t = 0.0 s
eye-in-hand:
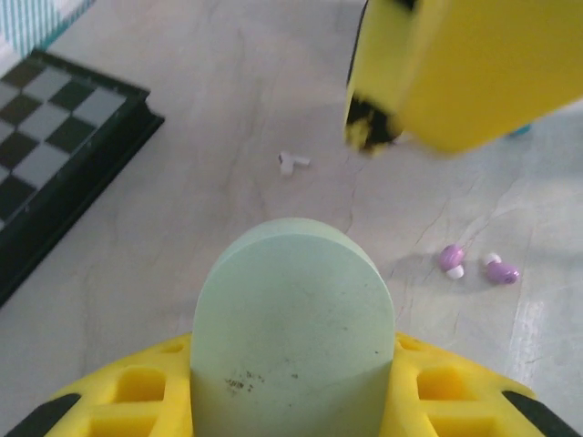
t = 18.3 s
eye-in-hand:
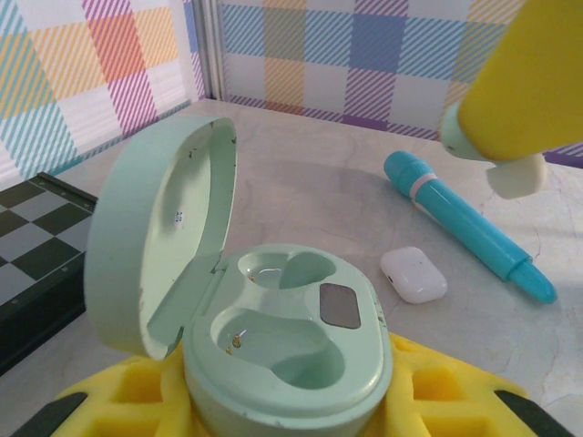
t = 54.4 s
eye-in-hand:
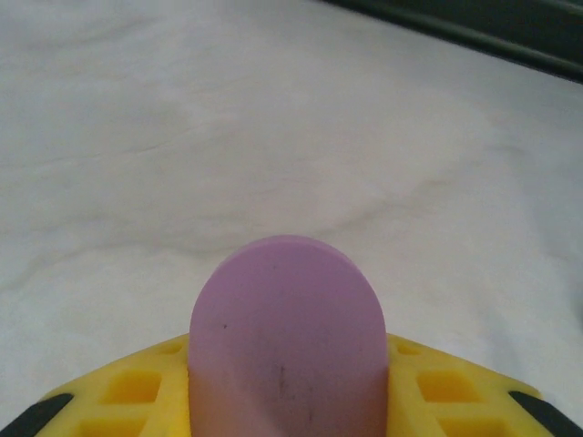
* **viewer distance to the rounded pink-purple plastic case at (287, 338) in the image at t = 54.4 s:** 67 millimetres
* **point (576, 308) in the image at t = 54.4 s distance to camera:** 181 millimetres
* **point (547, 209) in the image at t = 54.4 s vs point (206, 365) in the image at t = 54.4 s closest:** point (206, 365) in the image at t = 54.4 s
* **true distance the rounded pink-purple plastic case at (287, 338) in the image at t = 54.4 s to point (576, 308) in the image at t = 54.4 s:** 188 millimetres
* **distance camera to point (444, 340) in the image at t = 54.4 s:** 174 millimetres
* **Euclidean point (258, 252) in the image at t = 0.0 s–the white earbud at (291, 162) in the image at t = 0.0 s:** 285 millimetres
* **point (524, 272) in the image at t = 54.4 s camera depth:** 181 millimetres
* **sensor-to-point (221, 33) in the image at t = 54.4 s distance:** 185 millimetres
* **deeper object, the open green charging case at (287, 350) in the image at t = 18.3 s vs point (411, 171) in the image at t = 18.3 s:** point (411, 171) in the image at t = 18.3 s
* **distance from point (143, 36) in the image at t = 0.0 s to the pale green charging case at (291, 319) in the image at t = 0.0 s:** 521 millimetres
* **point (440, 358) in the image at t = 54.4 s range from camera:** 71 millimetres
